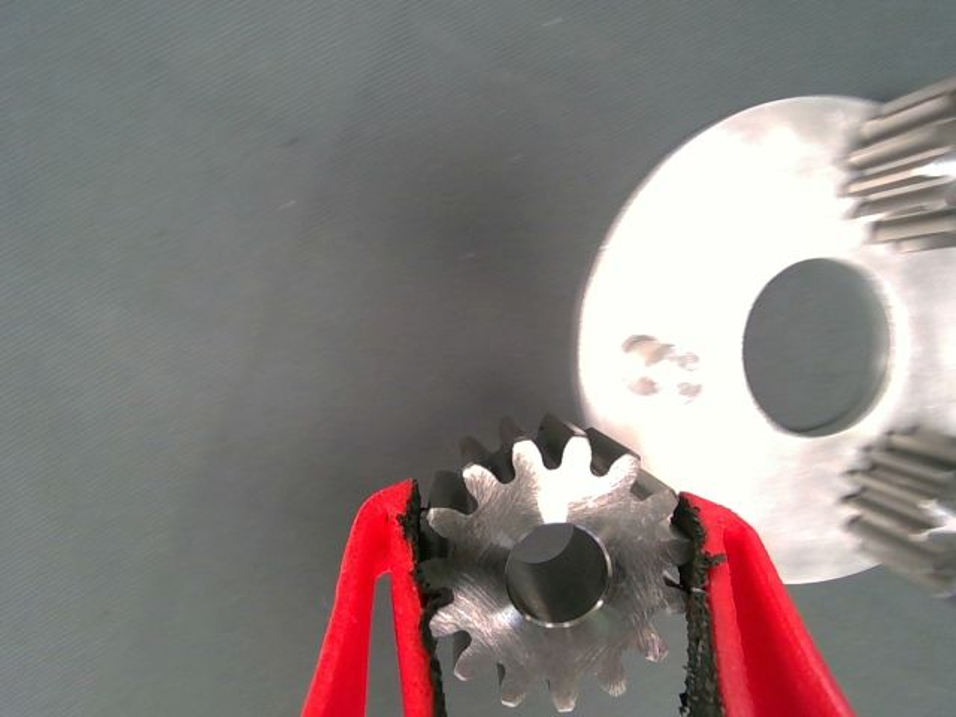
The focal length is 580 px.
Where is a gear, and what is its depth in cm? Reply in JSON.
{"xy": [559, 571], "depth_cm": 9.2}
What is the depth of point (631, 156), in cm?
15.5
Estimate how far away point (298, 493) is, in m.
0.15
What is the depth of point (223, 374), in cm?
14.3
